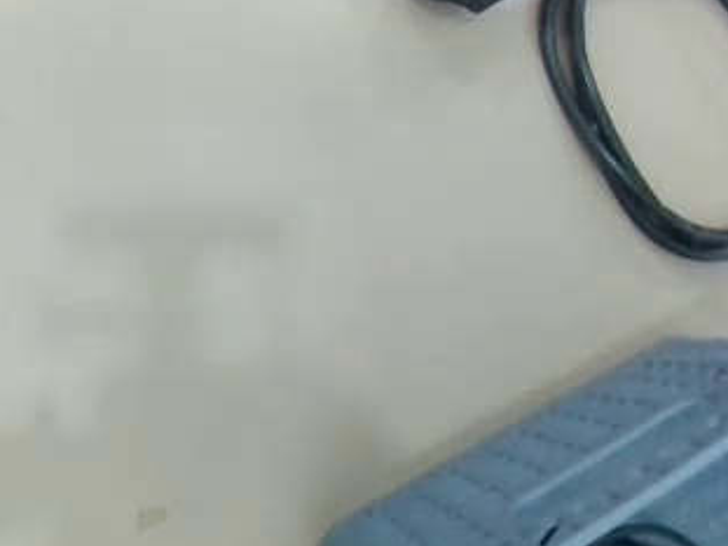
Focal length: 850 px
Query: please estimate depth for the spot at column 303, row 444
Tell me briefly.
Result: The distance from the camera to the spot at column 303, row 444 is 12.6 inches.
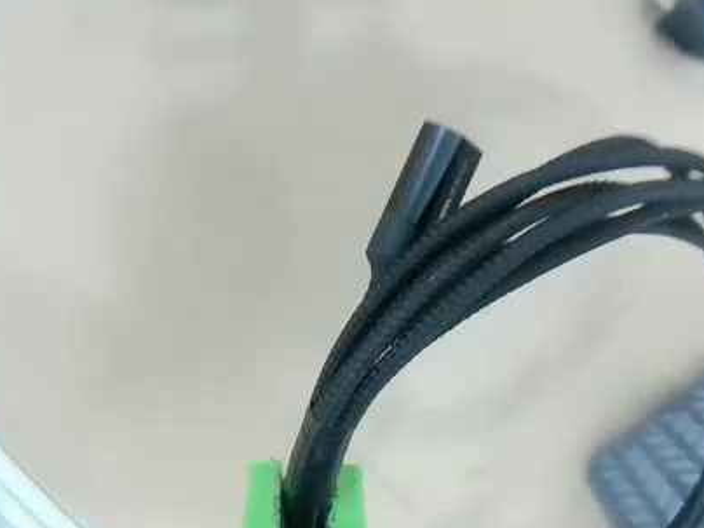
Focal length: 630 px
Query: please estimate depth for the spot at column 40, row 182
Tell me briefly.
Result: The distance from the camera to the spot at column 40, row 182 is 9.4 inches.
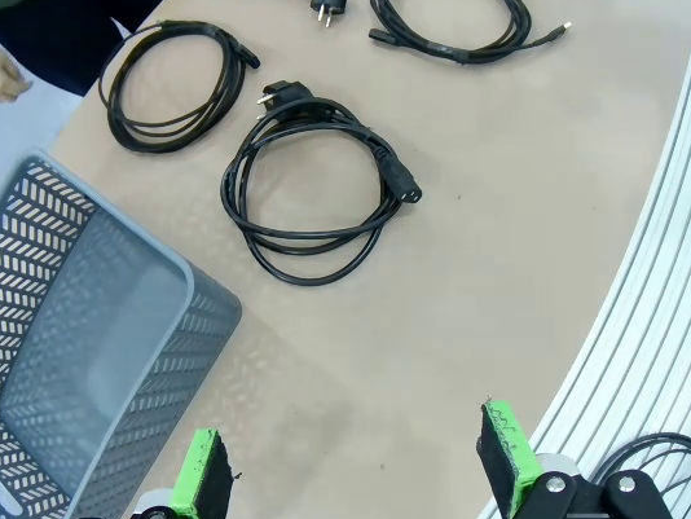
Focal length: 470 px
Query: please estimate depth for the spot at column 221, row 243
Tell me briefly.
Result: The distance from the camera to the spot at column 221, row 243 is 16.5 inches.
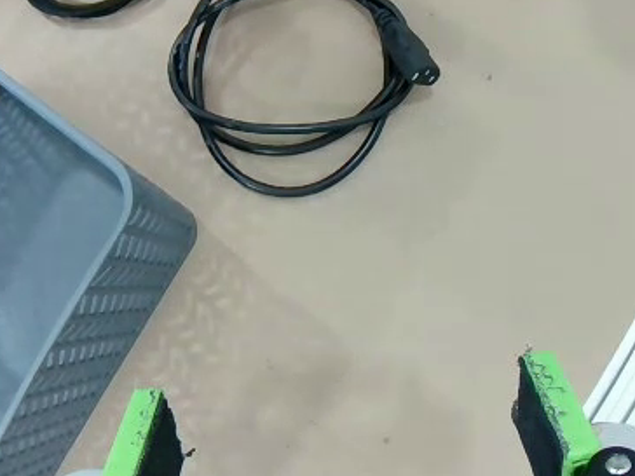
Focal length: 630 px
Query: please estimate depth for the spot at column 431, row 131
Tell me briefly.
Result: The distance from the camera to the spot at column 431, row 131 is 15.8 inches.
